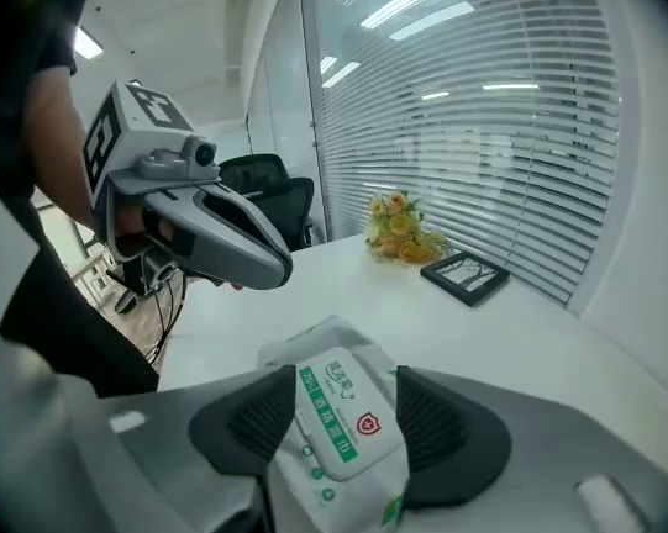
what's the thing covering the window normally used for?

blocking light and giving privacy

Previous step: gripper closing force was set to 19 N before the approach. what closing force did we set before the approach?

19 N

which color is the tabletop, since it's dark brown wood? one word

White

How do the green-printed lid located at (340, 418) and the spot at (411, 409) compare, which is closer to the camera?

the spot at (411, 409)

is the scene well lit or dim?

well lit, bright indoor light

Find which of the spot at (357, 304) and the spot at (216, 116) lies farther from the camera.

the spot at (216, 116)

